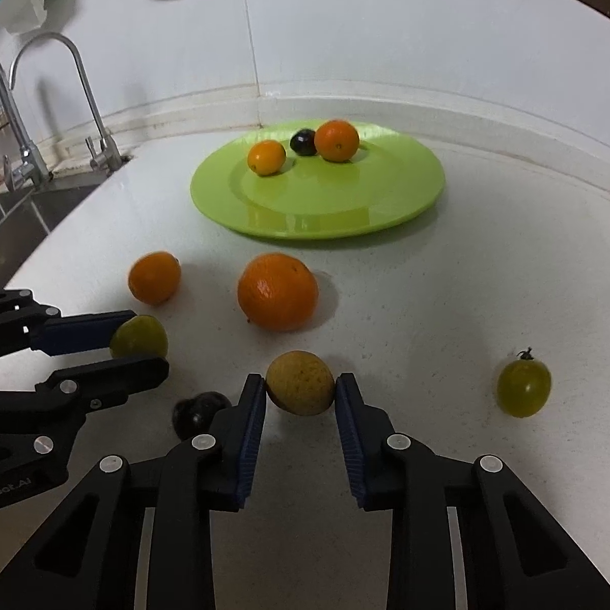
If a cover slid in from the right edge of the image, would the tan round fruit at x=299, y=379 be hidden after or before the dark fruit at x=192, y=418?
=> before
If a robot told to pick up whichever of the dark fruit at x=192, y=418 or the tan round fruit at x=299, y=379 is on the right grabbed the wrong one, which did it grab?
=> the dark fruit
